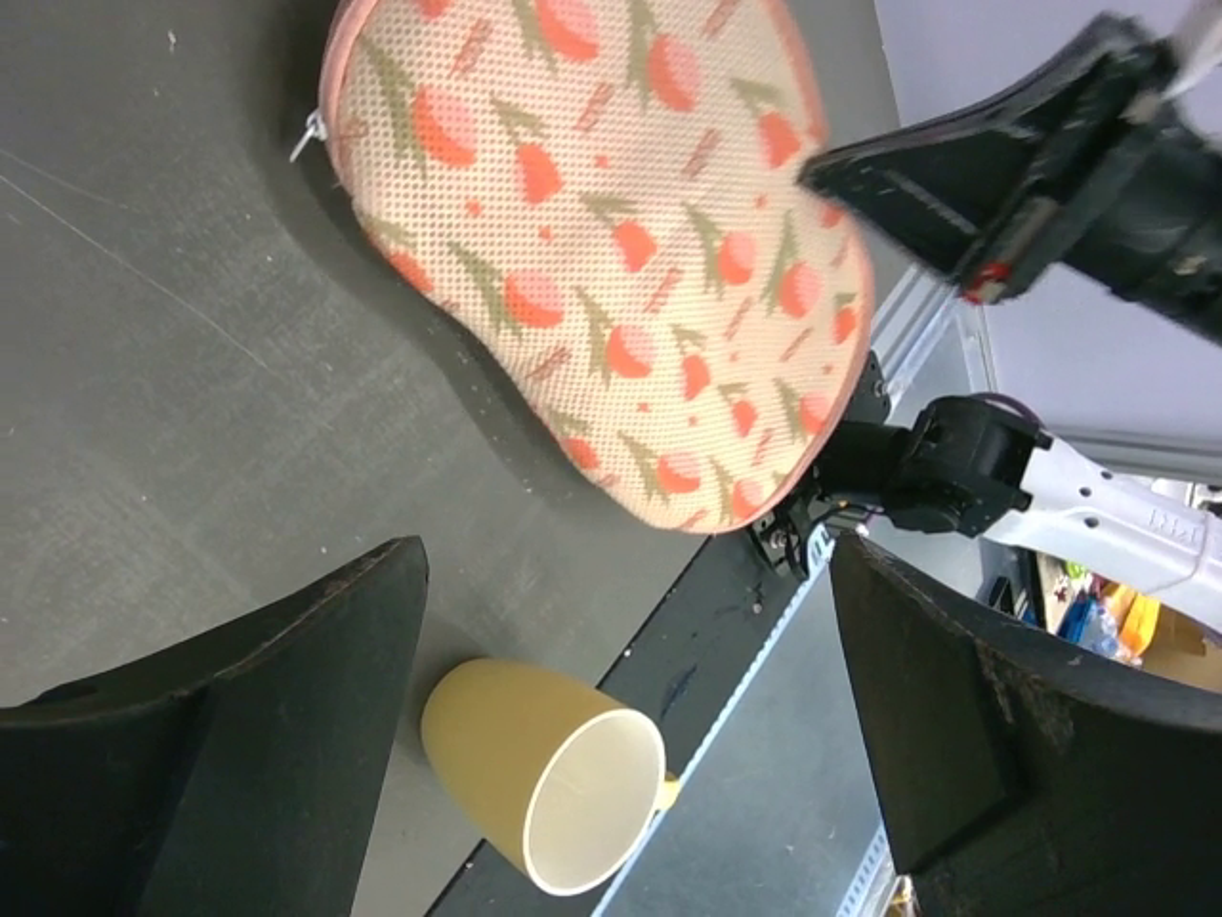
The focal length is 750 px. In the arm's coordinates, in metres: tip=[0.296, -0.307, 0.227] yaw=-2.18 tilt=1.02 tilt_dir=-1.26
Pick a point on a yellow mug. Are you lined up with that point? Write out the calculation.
Yellow mug: at (510, 765)
Where the gripper would land if lowered straight down: (268, 463)
Error right in the picture: about 0.063 m
Error up in the picture: about -0.125 m
Picture right, in the arm's axes = (cos(yaw), sin(yaw)) = (cos(-2.18), sin(-2.18)) = (-0.572, -0.820)
Picture up, in the arm's axes = (-sin(yaw), cos(yaw)) = (0.820, -0.572)
Move = error right * picture right + error up * picture up = 0.063 * (-0.572, -0.820) + (-0.125) * (0.820, -0.572) = (-0.139, 0.020) m
Target = tip + move = (0.296, -0.307) + (-0.139, 0.020) = (0.157, -0.287) m
Distance to move = sqrt((-0.139)^2 + 0.020^2) = 0.140 m
Lined up (within 0.02 m)? 0.140 >= 0.02, so no
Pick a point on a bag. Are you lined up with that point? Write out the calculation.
Bag: at (569, 170)
Where the gripper would land if lowered straight down: (268, 463)
Error right in the picture: about 0.097 m
Error up in the picture: about 0.116 m
Picture right, in the arm's axes = (cos(yaw), sin(yaw)) = (cos(-2.18), sin(-2.18)) = (-0.572, -0.820)
Picture up, in the arm's axes = (-sin(yaw), cos(yaw)) = (0.820, -0.572)
Move = error right * picture right + error up * picture up = 0.097 * (-0.572, -0.820) + 0.116 * (0.820, -0.572) = (0.040, -0.146) m
Target = tip + move = (0.296, -0.307) + (0.040, -0.146) = (0.336, -0.453) m
Distance to move = sqrt(0.040^2 + (-0.146)^2) = 0.151 m
Lined up (within 0.02 m)? 0.151 >= 0.02, so no
